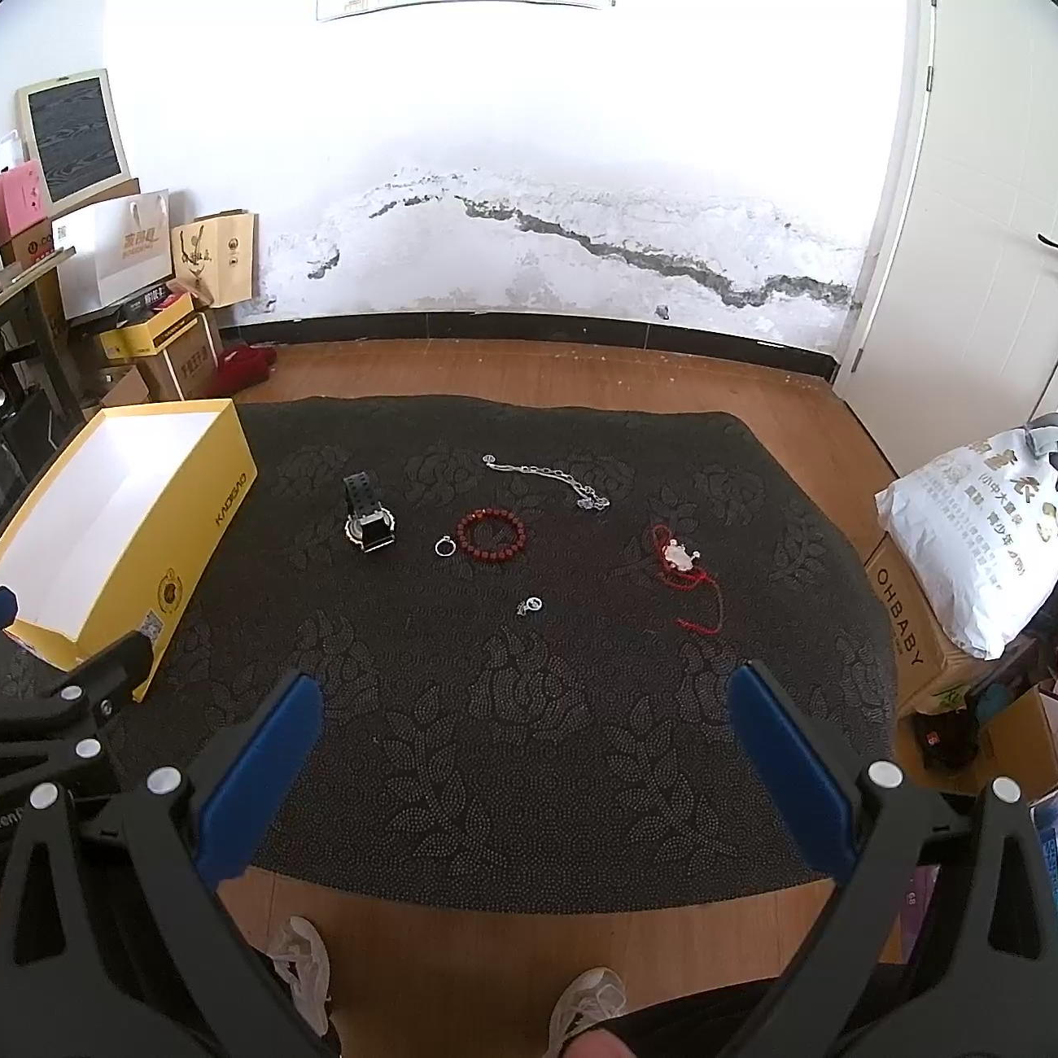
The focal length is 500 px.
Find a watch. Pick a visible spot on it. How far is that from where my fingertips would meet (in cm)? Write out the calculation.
Where the fingertips would meet: at (532, 670), depth ≈ 12.9 cm
Watch: at (367, 522), depth ≈ 42.2 cm
Forward = object depth − fingertip depth = 42.2 − 12.9 = 29.3 cm
Right of the fingertips ≈ -14.2 cm
Down from the fingertips ≈ -4.6 cm
Straight-line distance = √(forward² + right² + down²) = √(29.3² + (-14.2)² + (-4.6)²) = 32.9 cm
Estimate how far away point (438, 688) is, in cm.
37.1
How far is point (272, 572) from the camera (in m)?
0.436
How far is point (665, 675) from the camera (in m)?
0.386
